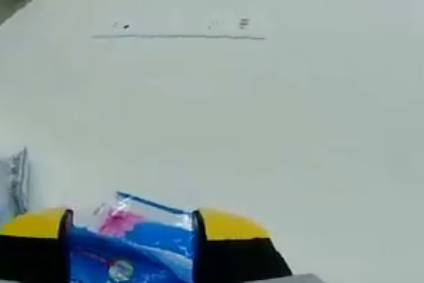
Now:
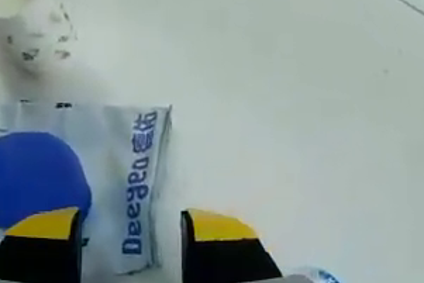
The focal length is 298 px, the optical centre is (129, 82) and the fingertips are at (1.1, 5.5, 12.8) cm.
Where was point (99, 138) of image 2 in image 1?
out of view
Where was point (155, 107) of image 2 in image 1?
[19, 152]
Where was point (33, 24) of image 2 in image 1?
out of view
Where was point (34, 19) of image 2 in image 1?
out of view
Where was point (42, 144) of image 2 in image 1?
out of view
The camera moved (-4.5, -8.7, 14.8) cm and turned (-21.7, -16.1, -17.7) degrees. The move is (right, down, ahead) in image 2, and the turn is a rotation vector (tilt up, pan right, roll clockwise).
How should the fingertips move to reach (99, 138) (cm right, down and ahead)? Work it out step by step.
Match in image 1: out of view, so can't triangulate
Depth by eye ≈ 19.0 cm
Right of the camera = (x − centre x) × depth ÷ focal length = (99 − 129) × 19.0 ÷ 298 = -1.9 cm
Down from the camera = (y − centre y) × depth ÷ focal length = (138 − 82) × 19.0 ÷ 298 = 3.6 cm
Offset = (right, down, depth) − fingertips = (-1.9, 3.6, 19.0) − (1.1, 5.5, 12.8) = (-3.0, -1.9, 6.2) cm
If I closed now, would that point be between the fingertips? no
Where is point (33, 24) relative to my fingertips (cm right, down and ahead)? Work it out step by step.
Match in image 1: out of view, so can't triangulate
Depth by eye ≈ 20.2 cm
Right of the camera ≈ -6.9 cm
Down from the camera ≈ -4.1 cm
Offset = (right, down, depth) − fingertips = (-6.9, -4.1, 20.2) − (1.1, 5.5, 12.8) = (-8.0, -9.6, 7.4) cm
If I closed now, would that point be between the fingertips? no
